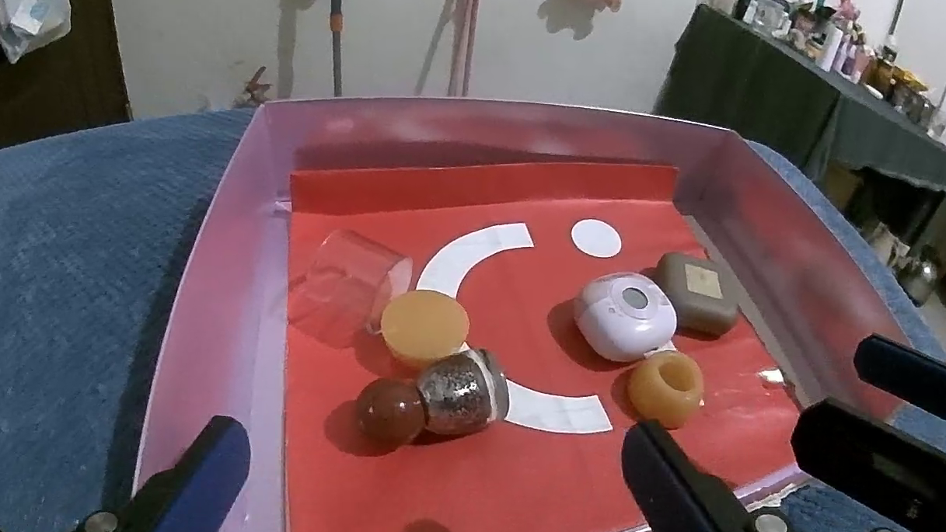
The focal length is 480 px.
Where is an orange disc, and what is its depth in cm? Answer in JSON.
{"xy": [424, 322], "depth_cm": 20.5}
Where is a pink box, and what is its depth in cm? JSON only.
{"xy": [202, 290], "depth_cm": 15.2}
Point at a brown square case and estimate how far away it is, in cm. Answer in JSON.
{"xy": [696, 290], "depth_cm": 22.9}
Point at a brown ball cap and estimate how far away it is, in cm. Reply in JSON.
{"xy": [389, 412], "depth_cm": 16.8}
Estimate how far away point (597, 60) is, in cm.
136.8
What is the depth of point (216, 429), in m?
0.096
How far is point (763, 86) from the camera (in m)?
1.019
